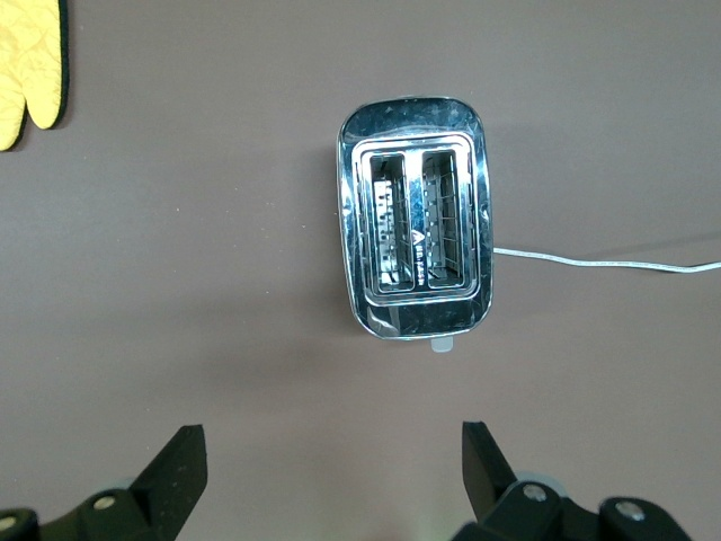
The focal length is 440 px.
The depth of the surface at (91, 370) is 64.8 cm.
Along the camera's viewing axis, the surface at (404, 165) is 44.3 cm out.
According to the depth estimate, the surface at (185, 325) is 64.2 cm from the camera.
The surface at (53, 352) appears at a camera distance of 64.3 cm.
